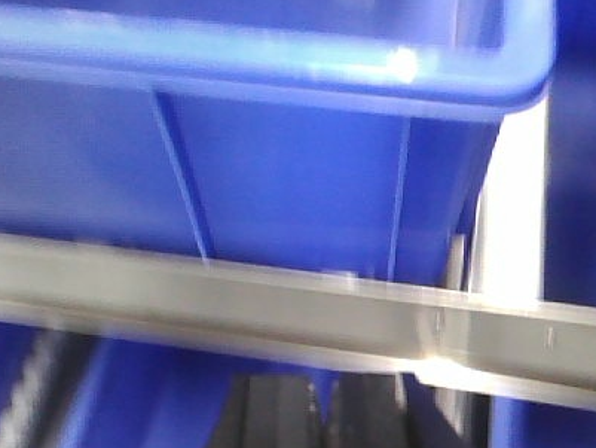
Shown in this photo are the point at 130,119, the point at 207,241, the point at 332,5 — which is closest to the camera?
the point at 130,119

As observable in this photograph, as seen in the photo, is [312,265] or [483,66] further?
[312,265]

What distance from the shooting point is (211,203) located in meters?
0.36

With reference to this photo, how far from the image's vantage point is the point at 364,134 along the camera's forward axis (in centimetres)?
29.0

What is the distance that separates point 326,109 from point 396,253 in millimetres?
124

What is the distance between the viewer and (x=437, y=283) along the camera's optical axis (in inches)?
15.43

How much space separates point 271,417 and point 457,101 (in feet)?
0.54

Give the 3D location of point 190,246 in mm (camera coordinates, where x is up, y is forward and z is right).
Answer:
(-12, 402, -58)

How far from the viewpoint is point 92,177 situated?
35.9cm

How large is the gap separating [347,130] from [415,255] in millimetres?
105

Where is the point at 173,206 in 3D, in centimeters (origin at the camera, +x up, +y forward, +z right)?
(0.9, 36.6, -6.2)

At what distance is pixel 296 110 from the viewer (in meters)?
0.28

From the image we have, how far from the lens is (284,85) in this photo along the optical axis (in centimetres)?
25.5

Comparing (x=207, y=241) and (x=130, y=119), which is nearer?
(x=130, y=119)

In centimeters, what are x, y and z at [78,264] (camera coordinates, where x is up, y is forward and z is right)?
(-2.3, 42.3, -12.5)

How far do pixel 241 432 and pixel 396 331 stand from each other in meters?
0.31

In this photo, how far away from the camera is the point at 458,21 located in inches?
18.94

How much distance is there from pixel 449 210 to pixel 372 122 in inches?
2.92

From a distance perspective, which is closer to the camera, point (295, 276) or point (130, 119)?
point (130, 119)

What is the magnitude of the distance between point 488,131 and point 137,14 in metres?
0.32

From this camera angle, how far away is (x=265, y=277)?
408mm

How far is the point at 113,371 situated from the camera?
0.82 m

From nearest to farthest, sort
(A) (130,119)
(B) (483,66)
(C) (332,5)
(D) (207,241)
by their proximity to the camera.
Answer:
(B) (483,66), (A) (130,119), (D) (207,241), (C) (332,5)
